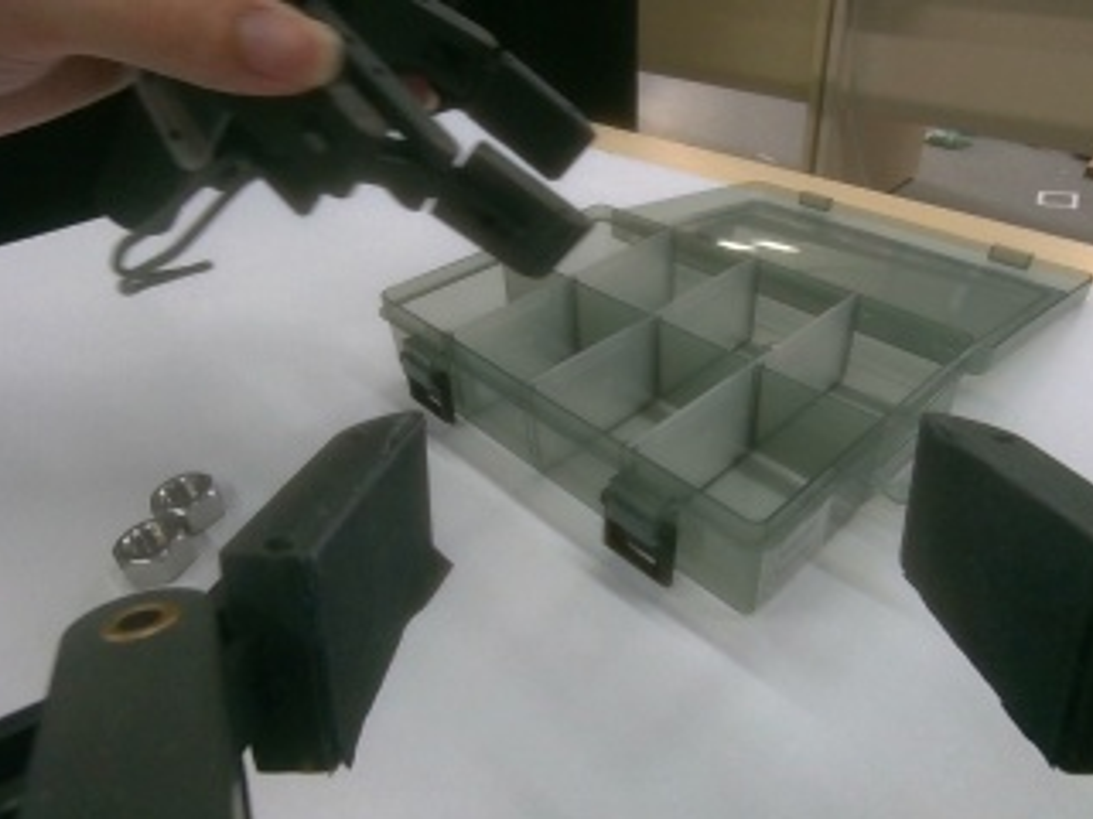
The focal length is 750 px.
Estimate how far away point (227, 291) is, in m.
0.404
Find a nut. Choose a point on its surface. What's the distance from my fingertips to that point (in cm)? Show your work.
Where the fingertips would meet: pixel (662, 453), depth ≈ 11.2 cm
Nut: pixel (186, 499), depth ≈ 25.9 cm
Forward = object depth - fingertip depth = 25.9 - 11.2 = 14.7 cm
Right of the fingertips ≈ -15.5 cm
Down from the fingertips ≈ 2.5 cm
Total distance = √(forward² + right² + down²) = √(14.7² + (-15.5)² + 2.5²) = 21.5 cm
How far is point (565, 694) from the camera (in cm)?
20.5
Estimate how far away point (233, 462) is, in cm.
29.1
